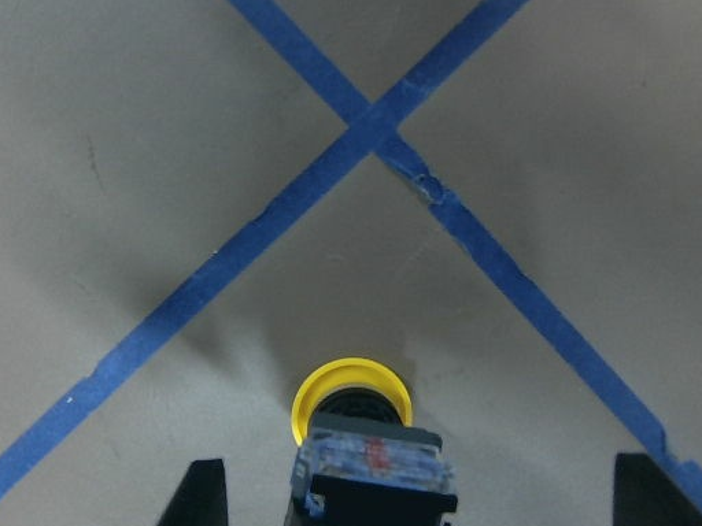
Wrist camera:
Q: Camera distance of pixel (296,32)?
A: Along the camera's viewing axis, pixel (296,32) is 7.6in out.
Q: Depth of pixel (243,312) from the viewer?
A: The distance between the lens and pixel (243,312) is 8.1in.
Q: What's the depth of pixel (229,374) in this frame?
A: By my estimate, pixel (229,374) is 8.2in from the camera.
Q: Is pixel (221,347) more than 6.1in from where the picture was taken?
A: yes
Q: Distance from camera to pixel (602,319): does it exceed 10in?
A: no
Q: Guess how far pixel (2,280) is from the lens.
A: The estimated depth of pixel (2,280) from the camera is 7.8in.
Q: Give me the depth of pixel (461,229).
A: Pixel (461,229) has a depth from the camera of 8.1in.
